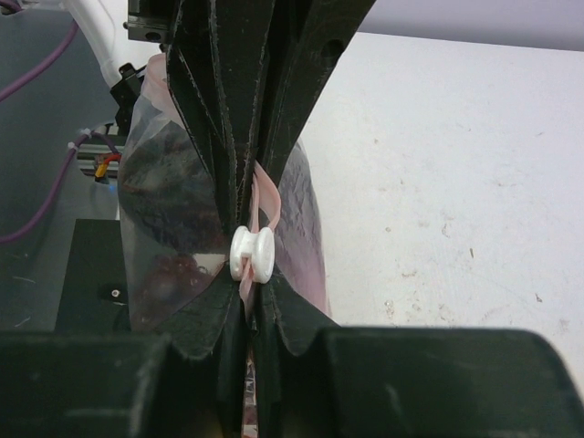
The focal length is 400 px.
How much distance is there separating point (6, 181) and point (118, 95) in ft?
0.649

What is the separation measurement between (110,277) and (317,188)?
27.2cm

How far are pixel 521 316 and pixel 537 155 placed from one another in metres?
0.260

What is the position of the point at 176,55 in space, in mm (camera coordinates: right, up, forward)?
(-43, 61, 144)

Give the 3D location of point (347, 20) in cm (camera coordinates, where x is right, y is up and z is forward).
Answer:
(1.7, 6.1, 12.3)

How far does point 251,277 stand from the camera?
0.377 feet

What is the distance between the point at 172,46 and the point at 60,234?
1.212 feet

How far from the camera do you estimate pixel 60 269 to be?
1.350 feet

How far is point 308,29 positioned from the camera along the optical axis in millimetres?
121

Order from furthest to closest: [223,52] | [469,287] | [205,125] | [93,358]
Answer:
[469,287], [205,125], [223,52], [93,358]

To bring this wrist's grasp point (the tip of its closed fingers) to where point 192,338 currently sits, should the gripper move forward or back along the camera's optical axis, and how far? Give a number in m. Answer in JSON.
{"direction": "back", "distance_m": 0.074}

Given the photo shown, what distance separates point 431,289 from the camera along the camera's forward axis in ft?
1.589

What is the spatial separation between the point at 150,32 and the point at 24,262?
365 millimetres

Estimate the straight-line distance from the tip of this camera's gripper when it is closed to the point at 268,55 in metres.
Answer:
0.074

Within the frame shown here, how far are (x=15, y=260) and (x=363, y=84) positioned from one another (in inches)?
20.75

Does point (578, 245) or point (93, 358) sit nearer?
point (93, 358)

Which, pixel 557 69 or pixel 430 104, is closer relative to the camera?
pixel 430 104

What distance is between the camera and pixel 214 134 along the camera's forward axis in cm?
14.8

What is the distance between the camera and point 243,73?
12.2 cm

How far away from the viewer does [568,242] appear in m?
0.552

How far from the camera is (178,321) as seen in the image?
84mm

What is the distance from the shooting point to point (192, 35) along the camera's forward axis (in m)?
0.139

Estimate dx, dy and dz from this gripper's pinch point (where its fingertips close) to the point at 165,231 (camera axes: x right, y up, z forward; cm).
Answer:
(-5.2, 1.1, 5.8)

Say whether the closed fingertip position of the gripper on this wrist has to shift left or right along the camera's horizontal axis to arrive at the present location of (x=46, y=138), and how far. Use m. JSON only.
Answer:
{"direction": "left", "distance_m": 0.297}

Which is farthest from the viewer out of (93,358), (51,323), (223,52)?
(51,323)

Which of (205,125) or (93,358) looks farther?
(205,125)

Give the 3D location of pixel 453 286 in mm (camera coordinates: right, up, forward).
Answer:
(192, -80, 491)
